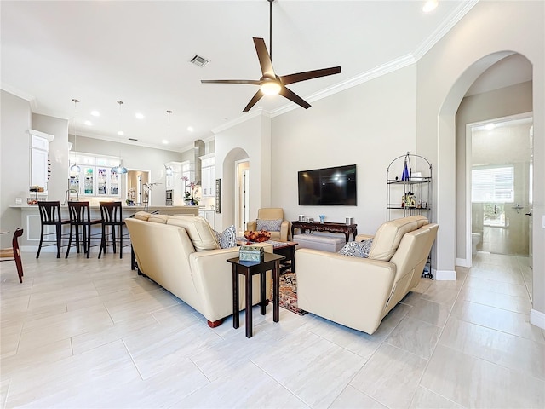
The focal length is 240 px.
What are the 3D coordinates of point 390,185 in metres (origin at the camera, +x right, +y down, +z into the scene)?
(2.02, -0.33, 4.10)

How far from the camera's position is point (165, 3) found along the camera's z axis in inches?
107

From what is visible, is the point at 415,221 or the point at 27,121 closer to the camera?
the point at 415,221

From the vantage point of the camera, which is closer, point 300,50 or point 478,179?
point 300,50

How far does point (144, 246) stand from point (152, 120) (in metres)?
4.90

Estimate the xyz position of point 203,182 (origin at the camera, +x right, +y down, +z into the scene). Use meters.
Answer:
(-2.46, -0.77, 8.47)

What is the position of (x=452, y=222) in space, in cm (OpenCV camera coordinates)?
(254, 26, 337)

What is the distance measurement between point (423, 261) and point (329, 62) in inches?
129

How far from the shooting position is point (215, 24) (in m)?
3.03

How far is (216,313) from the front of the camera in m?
2.10

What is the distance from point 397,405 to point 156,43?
4588 mm

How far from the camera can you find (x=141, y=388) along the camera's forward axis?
1.43 meters

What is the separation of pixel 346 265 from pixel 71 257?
5.35m

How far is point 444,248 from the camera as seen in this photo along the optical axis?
3.39 metres

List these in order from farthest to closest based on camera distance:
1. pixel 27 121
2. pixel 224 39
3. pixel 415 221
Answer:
pixel 27 121 > pixel 224 39 > pixel 415 221

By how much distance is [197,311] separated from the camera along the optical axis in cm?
243

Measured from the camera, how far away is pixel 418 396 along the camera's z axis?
137 centimetres

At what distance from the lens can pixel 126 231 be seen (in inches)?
231

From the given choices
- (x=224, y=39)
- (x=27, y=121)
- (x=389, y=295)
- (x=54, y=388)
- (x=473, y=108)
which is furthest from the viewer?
(x=27, y=121)

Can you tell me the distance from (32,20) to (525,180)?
8.59 m

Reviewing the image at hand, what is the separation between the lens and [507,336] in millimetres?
1979

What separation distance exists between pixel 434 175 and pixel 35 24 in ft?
18.7

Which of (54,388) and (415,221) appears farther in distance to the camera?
(415,221)
